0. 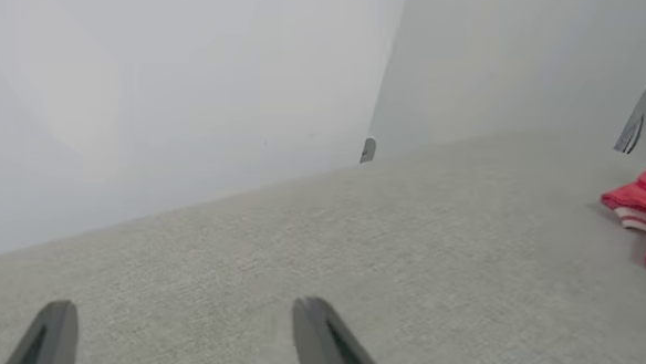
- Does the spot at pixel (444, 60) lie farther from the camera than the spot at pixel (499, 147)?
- Yep.
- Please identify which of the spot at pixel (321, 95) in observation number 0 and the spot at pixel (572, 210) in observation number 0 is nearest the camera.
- The spot at pixel (572, 210) in observation number 0.
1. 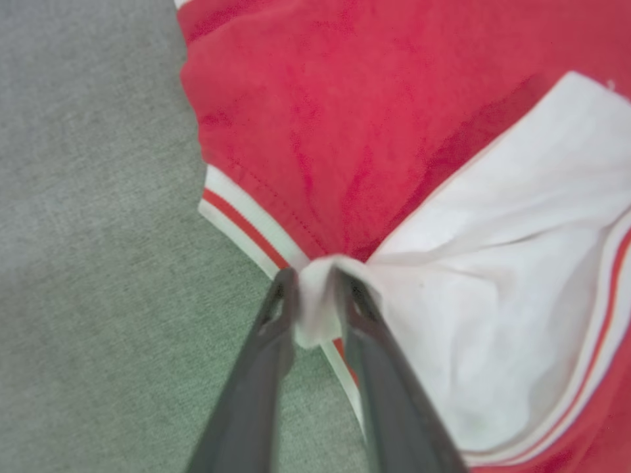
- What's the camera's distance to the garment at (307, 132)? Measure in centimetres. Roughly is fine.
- About 12 centimeters.
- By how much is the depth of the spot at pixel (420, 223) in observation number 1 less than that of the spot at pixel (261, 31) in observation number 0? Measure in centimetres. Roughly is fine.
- 37 centimeters.
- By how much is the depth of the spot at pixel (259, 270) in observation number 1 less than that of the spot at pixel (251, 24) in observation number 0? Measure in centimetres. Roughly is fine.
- 36 centimeters.
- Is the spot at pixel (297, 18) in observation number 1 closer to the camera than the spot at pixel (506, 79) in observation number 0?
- Yep.
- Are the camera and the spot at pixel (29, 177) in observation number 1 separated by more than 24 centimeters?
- Nope.
